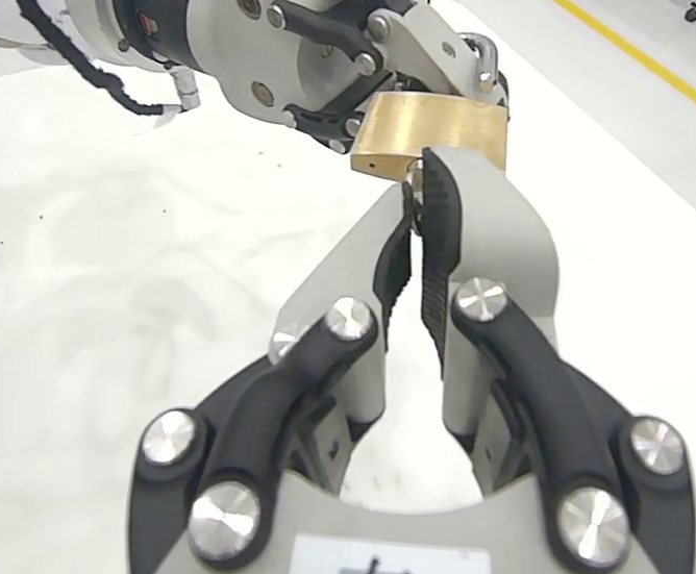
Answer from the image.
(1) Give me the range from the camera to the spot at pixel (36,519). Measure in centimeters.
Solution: 30.3 centimeters.
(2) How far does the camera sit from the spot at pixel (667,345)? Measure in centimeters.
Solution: 36.8 centimeters.
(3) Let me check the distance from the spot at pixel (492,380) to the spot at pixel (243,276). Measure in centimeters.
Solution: 32.0 centimeters.
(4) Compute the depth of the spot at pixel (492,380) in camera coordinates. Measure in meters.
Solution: 0.083 meters.
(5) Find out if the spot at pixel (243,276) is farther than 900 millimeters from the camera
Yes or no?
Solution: No.
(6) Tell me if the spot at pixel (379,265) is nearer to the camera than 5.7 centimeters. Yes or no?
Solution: No.
